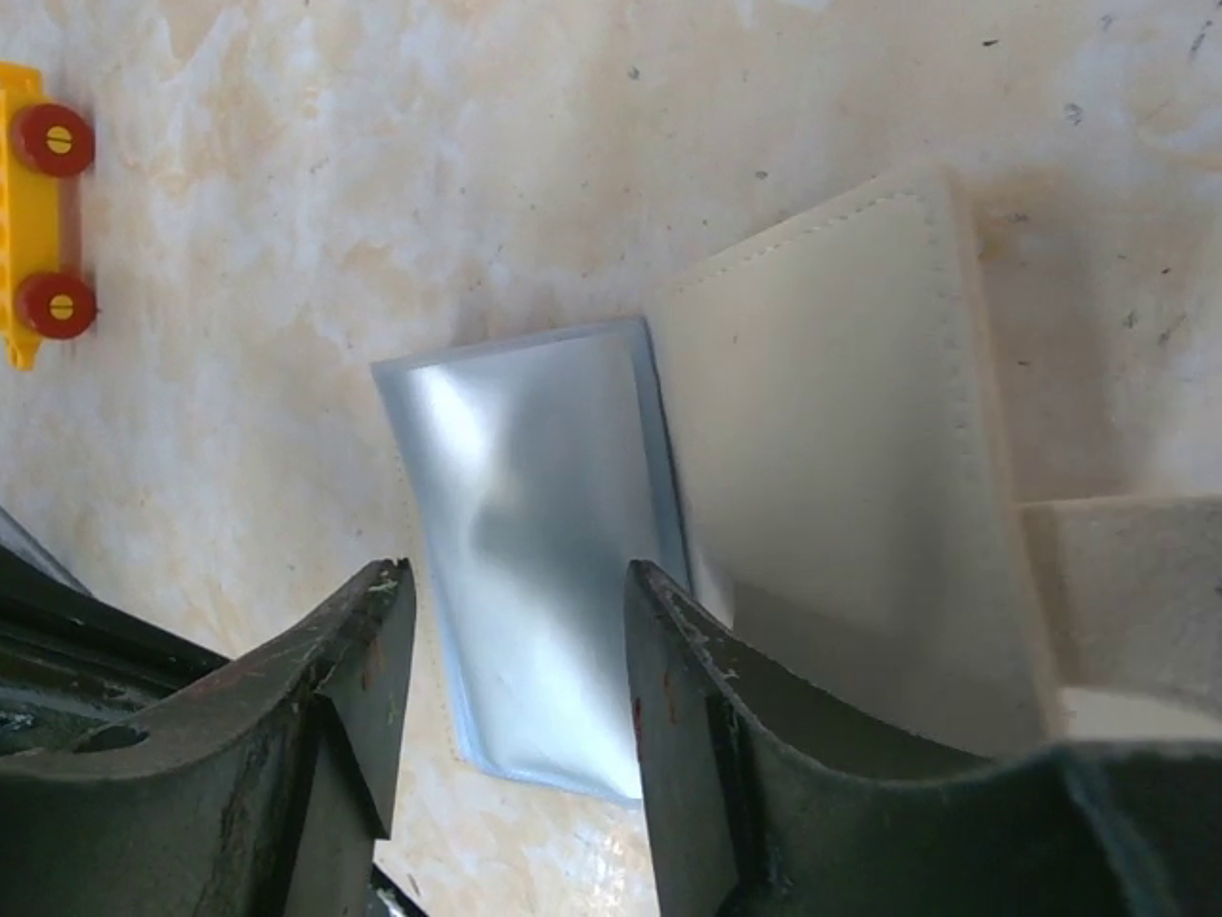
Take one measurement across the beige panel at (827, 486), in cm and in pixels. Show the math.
Real size ~ 5.6 cm
Opposite edges: (686, 514), (1005, 453)
Apparent size = sqrt((1005 - 686)**2 + (514 - 453)**2) = 325 px
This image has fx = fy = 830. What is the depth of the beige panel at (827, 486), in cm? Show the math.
Depth = focal length * real size / apparent size = 830 * 5.6 / 325 = 14.3 cm
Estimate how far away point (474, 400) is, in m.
0.171
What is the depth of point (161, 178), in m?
0.293
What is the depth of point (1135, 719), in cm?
11.8
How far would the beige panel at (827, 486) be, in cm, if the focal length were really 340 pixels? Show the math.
Depth = focal length * real size / apparent size = 340 * 5.6 / 325 = 5.9 cm
